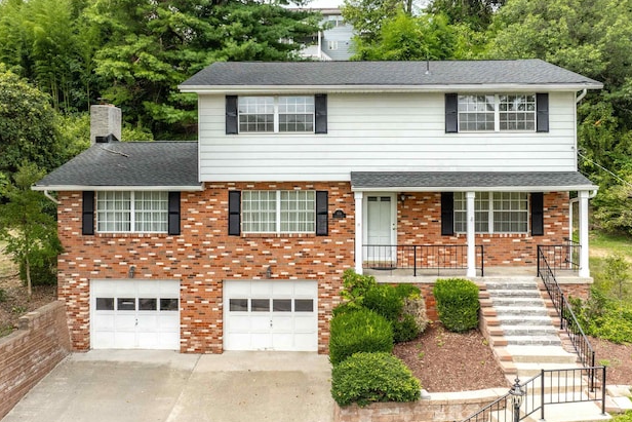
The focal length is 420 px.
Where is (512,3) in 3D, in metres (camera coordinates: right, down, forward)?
(9.64, -10.17, 20.52)

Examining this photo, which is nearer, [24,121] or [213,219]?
[213,219]

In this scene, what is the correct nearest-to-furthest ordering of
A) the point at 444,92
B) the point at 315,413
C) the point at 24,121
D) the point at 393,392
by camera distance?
the point at 393,392, the point at 315,413, the point at 444,92, the point at 24,121

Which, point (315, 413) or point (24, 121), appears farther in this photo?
point (24, 121)

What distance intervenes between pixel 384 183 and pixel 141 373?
768 cm

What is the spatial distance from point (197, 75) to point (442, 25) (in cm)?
1869

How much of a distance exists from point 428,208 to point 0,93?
14921 millimetres

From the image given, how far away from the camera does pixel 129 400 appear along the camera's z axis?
9.11 meters

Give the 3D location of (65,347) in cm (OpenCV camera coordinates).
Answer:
(-673, 366, 1115)

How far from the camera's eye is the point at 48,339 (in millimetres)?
10490

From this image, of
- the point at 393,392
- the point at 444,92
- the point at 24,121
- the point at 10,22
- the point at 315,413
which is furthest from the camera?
the point at 10,22

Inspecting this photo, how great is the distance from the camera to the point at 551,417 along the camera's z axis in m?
7.27

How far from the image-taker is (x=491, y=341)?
9285mm

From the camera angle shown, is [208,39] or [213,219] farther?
[208,39]

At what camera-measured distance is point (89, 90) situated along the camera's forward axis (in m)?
24.6

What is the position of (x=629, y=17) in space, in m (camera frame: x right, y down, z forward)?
(14.32, -8.81, 19.13)

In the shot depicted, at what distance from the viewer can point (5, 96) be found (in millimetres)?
14462

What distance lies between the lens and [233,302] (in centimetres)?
1148

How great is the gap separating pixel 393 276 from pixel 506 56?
14411mm

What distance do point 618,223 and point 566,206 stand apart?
7311mm

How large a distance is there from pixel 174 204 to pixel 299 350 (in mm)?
5222

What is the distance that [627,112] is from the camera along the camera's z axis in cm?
1945

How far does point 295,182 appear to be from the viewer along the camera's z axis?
11419 millimetres
